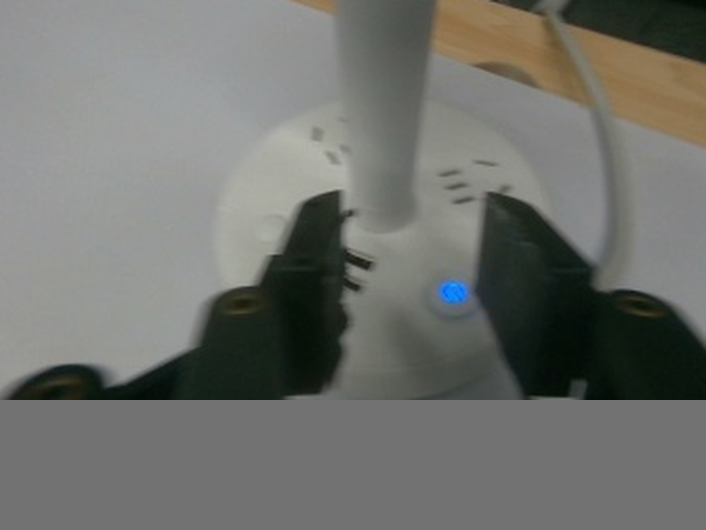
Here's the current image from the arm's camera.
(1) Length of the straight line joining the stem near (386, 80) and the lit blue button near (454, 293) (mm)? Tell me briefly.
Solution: About 68 millimetres.
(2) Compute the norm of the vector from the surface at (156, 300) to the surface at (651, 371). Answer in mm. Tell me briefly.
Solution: It's about 165 millimetres.
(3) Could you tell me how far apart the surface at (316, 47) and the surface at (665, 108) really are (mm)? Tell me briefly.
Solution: Best guess: 204 millimetres.
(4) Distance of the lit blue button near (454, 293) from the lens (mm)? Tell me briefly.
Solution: Close to 137 millimetres.
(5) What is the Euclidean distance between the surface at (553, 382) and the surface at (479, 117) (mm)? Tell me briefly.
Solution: Estimated: 172 millimetres.
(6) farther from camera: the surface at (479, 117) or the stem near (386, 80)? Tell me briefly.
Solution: That's the surface at (479, 117).
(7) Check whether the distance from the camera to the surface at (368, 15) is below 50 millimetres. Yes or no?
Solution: no
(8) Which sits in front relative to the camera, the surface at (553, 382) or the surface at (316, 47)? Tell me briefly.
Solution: Pretty sure it's the surface at (553, 382).
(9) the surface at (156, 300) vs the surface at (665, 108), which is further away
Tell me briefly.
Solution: The surface at (665, 108) is farther.
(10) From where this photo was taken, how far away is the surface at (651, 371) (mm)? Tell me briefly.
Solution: 55 millimetres or so.
